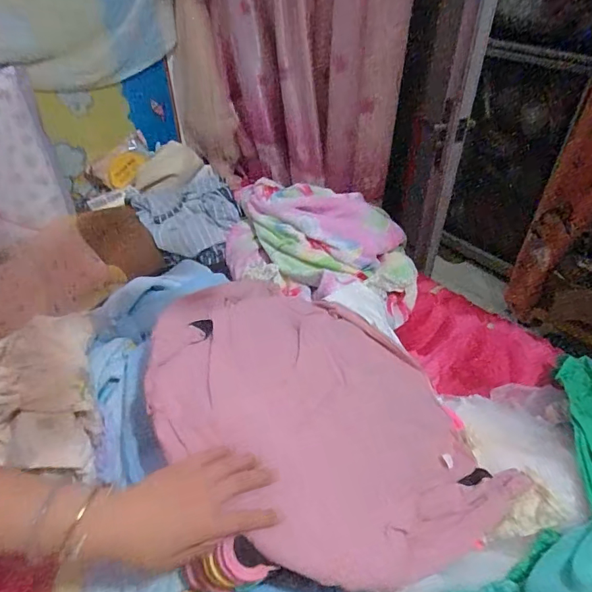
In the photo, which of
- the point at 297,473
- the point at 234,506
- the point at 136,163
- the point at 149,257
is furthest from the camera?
the point at 136,163

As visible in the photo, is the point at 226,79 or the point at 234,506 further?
the point at 226,79

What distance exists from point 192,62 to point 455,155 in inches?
29.59

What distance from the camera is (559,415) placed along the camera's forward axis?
65.2 cm

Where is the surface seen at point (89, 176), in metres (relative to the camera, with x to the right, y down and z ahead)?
(-0.545, -0.317, 1.154)

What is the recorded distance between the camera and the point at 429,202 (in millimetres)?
1202

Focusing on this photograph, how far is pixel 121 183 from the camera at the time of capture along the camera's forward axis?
3.869ft

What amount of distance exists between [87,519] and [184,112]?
110.2 cm

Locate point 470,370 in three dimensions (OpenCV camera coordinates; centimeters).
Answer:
(32.3, 13.7, 78.2)

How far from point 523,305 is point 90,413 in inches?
62.58

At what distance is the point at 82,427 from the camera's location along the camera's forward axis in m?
0.596

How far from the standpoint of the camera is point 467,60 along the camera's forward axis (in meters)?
0.978

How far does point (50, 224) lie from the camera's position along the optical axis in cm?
105.3

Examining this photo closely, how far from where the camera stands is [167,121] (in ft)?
3.962

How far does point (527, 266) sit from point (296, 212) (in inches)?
45.58

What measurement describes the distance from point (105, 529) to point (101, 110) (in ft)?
3.453

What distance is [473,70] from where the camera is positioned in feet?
3.239

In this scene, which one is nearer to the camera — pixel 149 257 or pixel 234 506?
pixel 234 506

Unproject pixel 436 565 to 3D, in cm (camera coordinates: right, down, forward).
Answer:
(15.1, 28.7, 45.7)

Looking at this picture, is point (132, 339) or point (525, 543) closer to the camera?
point (525, 543)

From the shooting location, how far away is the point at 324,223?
2.978ft

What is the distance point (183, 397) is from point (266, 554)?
186mm

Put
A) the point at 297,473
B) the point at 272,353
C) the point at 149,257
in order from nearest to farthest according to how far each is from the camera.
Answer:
the point at 297,473
the point at 272,353
the point at 149,257
